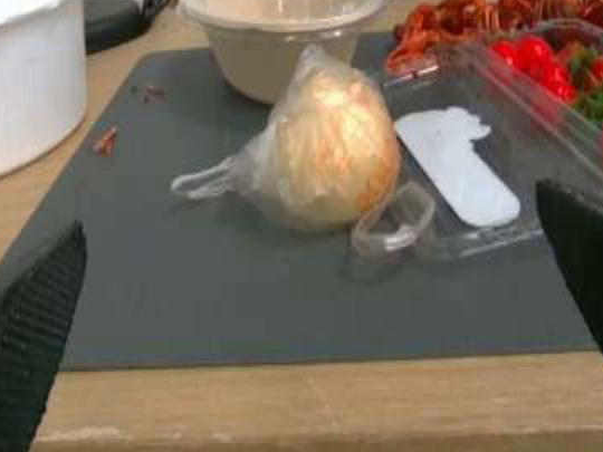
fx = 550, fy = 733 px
how much further back is the spot at x=118, y=130 compared to the spot at x=357, y=303 The spot at x=118, y=130 is more remote from the camera than the spot at x=357, y=303 by 173 millimeters.
Could you estimate how far the spot at x=345, y=439 is from the camera? The distance from the camera to the spot at x=345, y=439 comes out to 209 millimeters.
Q: distance between the spot at x=170, y=262 and the spot at x=405, y=142? From the spot at x=170, y=262 to the spot at x=405, y=142 it is 167 millimeters.
